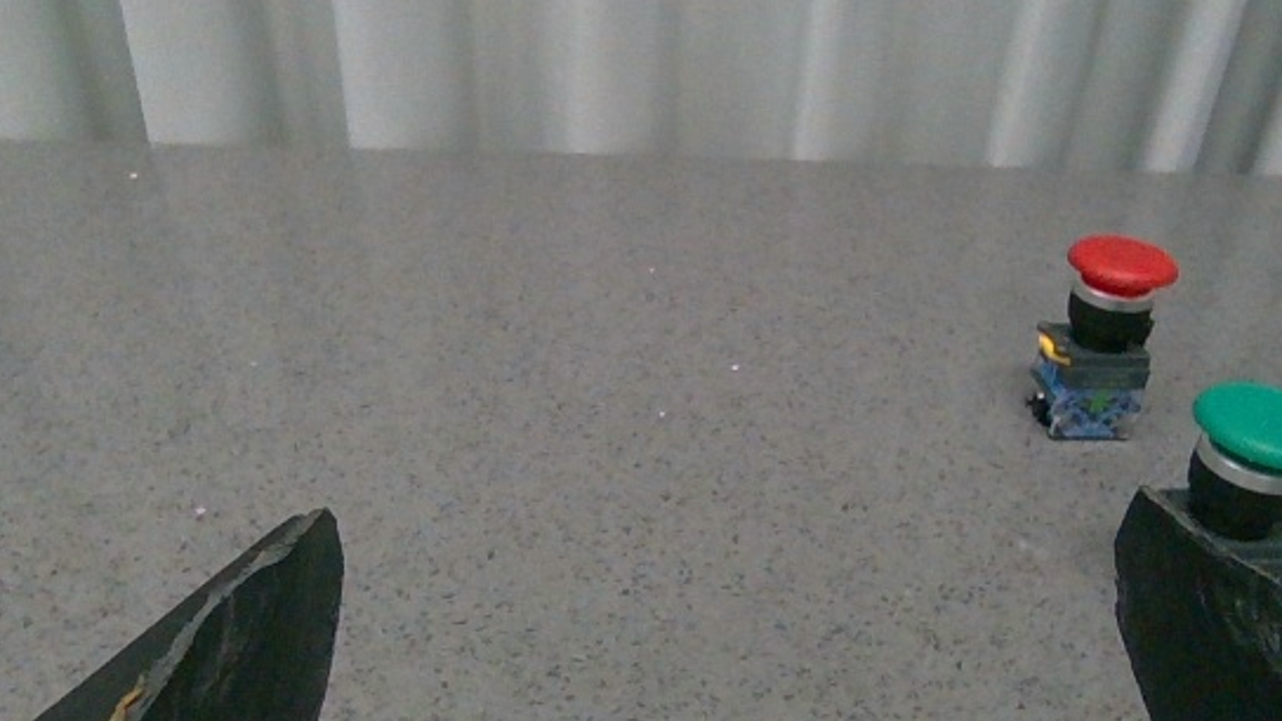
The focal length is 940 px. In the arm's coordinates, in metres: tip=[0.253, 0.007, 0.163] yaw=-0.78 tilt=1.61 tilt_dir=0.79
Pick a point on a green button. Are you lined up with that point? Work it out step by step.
Green button: at (1264, 425)
Going straight down, the gripper lands: below the image
Gap right in the image ≈ 0.171 m
Gap up in the image ≈ 0.140 m
Image right, in the arm's axes = (cos(yaw), sin(yaw)) = (cos(-0.78), sin(-0.78)) = (0.711, -0.703)
Image up, in the arm's axes = (-sin(yaw), cos(yaw)) = (0.703, 0.711)
Move = gap right × image right + gap up × image up = 0.171 × (0.711, -0.703) + 0.140 × (0.703, 0.711) = (0.220, -0.021) m
Goal = tip + move = (0.253, 0.007) + (0.220, -0.021) = (0.473, -0.014) m
Distance to move = √(0.220² + (-0.021)²) = 0.221 m
Lined up (within 0.02 m)? 0.221 ≥ 0.02, so no
